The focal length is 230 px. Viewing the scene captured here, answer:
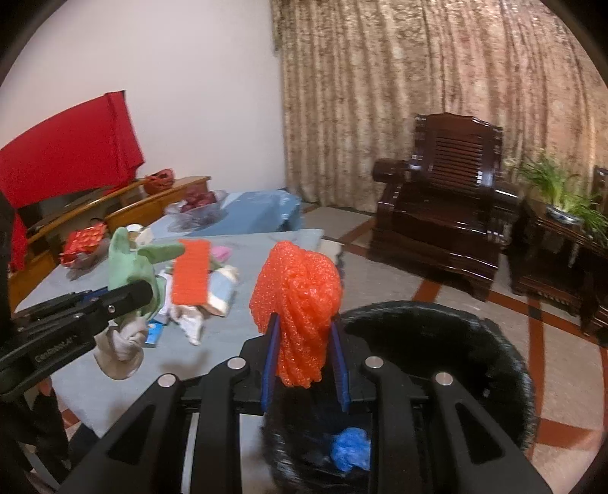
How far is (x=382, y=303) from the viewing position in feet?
1.11

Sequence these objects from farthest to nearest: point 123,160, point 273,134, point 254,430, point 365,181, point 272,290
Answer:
1. point 273,134
2. point 365,181
3. point 123,160
4. point 254,430
5. point 272,290

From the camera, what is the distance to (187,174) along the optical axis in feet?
5.76

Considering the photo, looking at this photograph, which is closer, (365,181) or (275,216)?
(275,216)

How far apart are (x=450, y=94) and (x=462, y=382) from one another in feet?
6.27

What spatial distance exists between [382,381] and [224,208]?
102.7 cm

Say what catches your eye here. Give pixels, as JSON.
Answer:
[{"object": "black bin", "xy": [505, 341]}]

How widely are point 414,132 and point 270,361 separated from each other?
1.85 metres

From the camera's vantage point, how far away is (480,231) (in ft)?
3.01

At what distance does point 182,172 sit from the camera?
171.6cm

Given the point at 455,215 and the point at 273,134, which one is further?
the point at 273,134

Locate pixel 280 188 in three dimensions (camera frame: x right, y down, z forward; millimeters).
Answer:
(-282, -846, 2693)

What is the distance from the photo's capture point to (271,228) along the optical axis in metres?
0.97

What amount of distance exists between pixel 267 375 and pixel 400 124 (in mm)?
2117

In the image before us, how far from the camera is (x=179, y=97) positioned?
141.2cm

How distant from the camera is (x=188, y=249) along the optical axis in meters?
0.39

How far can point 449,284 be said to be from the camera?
114.4cm

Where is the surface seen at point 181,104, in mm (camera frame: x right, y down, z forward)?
(-1043, -1319, 1460)
